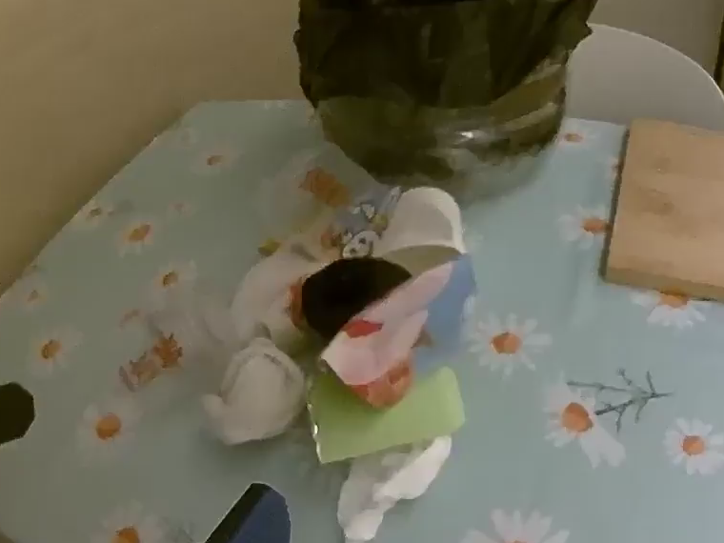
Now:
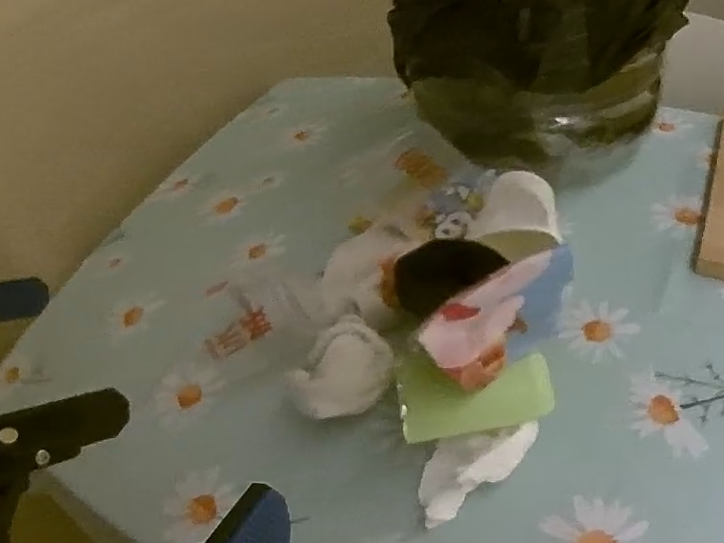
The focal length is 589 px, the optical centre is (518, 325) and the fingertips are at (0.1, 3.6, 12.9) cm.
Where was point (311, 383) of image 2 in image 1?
[224, 409]
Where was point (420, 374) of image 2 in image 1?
[330, 394]
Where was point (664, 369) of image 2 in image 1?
[576, 377]
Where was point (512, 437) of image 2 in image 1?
[425, 453]
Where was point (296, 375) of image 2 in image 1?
[210, 401]
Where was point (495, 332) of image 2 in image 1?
[401, 348]
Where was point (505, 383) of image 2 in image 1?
[414, 399]
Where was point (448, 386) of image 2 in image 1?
[356, 404]
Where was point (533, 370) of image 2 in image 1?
[443, 384]
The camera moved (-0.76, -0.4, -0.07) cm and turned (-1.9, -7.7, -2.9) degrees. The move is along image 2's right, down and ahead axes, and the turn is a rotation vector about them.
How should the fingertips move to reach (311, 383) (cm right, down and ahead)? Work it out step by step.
Same point in image 1: (224, 409)
Lens distortion: too large to triangulate
Depth ≈ 32.5 cm
Right of the camera ≈ -11.9 cm
Down from the camera ≈ 3.4 cm
From the fingertips = (right, down, depth) − fingertips = (-11.9, 3.4, 32.5) − (0.1, 3.6, 12.9) = (-12.0, -0.2, 19.6) cm
Between the fingers? no
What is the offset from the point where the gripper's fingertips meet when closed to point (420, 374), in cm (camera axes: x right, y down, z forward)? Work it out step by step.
Same point in image 1: (330, 394)
Lens distortion: small
With the camera's turn undone = (330, 394) rotated by (1.9, 7.7, 2.9) degrees = (412, 365)
Parallax in y = 365 − 374 = -9 px, too small to triangulate
Depth ≈ 31.5 cm
Right of the camera = (x − centre x) × depth ÷ focal length = (420 − 518) × 31.5 ÷ 589 = -5.2 cm
Down from the camera = (y − centre y) × depth ÷ focal length = (374 − 325) × 31.5 ÷ 589 = 2.6 cm
From the fingertips = (right, down, depth) − fingertips = (-5.2, 2.6, 31.5) − (0.1, 3.6, 12.9) = (-5.3, -1.0, 18.6) cm
Between the fingers? no
